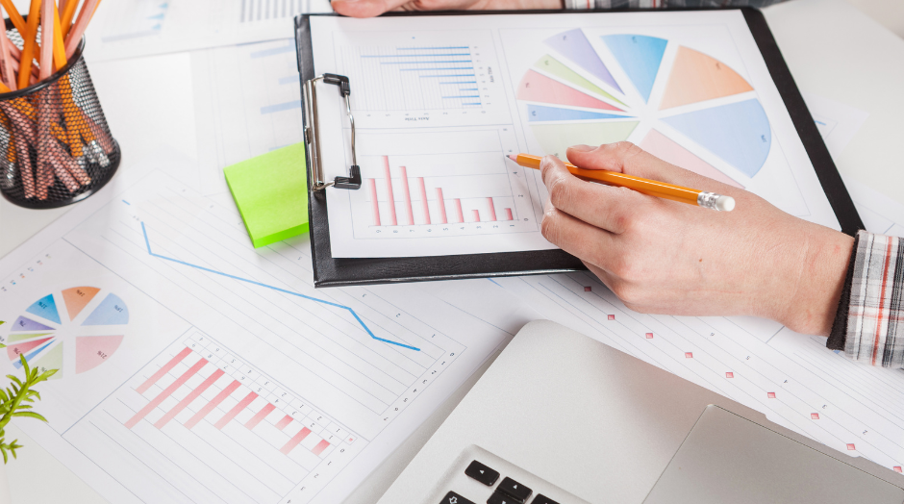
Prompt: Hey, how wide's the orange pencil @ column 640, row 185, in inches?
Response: 0.3

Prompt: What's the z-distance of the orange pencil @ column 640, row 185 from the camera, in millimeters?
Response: 427

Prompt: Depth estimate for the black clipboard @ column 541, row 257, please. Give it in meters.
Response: 0.451

